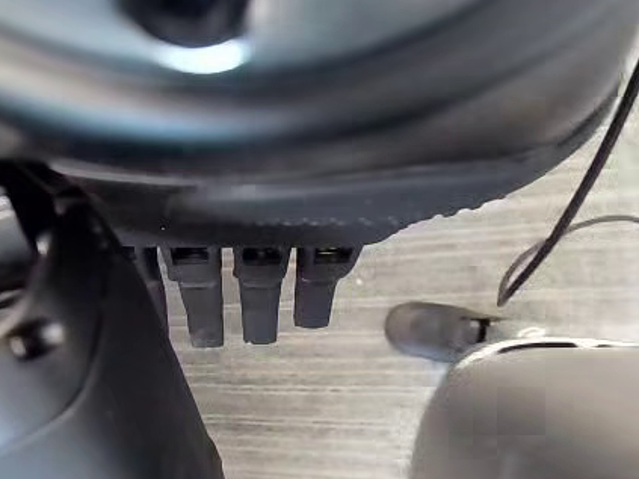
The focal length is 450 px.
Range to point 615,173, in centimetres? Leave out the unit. 59.1
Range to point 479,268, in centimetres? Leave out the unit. 60.0
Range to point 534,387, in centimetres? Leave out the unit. 14.2
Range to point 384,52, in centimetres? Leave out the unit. 5.2
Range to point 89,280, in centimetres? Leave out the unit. 5.2
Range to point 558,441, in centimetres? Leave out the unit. 12.1
